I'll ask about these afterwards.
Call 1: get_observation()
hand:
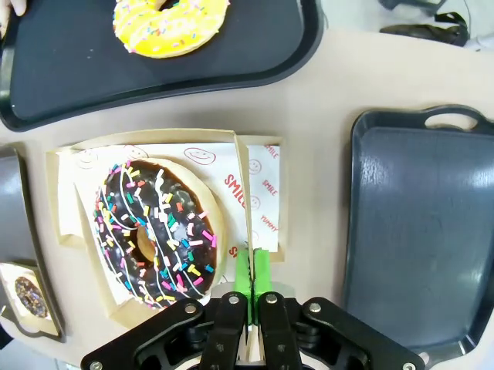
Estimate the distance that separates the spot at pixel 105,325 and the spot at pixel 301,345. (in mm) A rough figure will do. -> 452 mm
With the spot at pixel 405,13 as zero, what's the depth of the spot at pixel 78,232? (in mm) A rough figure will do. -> 118 mm
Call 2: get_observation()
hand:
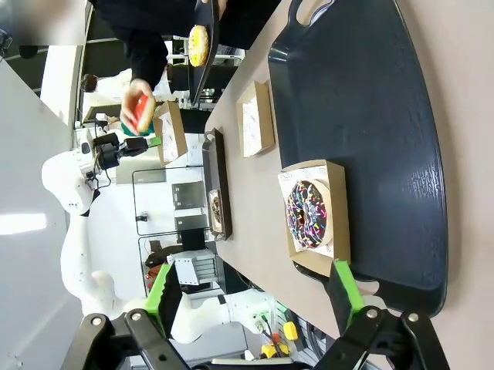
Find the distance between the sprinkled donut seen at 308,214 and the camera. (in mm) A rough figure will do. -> 358 mm
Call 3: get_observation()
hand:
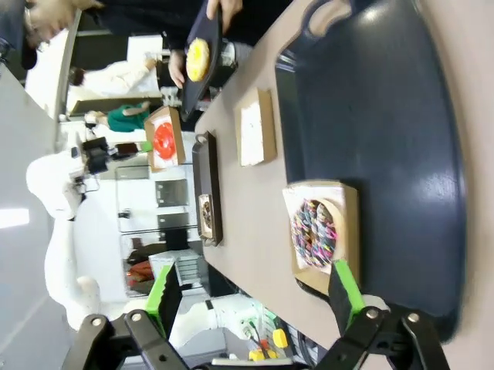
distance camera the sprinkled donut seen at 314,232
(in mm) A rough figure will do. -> 354 mm
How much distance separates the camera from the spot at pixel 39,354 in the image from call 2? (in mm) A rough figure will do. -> 1743 mm
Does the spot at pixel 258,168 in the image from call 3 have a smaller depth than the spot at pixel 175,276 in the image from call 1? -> No
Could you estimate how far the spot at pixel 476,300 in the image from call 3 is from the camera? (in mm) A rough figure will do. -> 178 mm
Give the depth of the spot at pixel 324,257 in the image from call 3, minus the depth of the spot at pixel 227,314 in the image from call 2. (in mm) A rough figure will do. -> -651 mm
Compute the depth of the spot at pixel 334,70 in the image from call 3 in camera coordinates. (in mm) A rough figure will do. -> 341 mm
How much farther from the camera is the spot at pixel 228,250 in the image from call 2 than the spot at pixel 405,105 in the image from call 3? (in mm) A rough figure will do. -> 734 mm
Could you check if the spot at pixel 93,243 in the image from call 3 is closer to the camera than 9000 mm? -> Yes
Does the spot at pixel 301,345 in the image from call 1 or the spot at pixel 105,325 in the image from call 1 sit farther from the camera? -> The spot at pixel 105,325 in the image from call 1
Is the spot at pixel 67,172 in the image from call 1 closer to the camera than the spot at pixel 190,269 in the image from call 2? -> Yes
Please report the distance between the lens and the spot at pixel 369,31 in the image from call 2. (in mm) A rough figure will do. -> 252 mm
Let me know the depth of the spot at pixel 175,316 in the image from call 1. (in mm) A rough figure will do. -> 90 mm
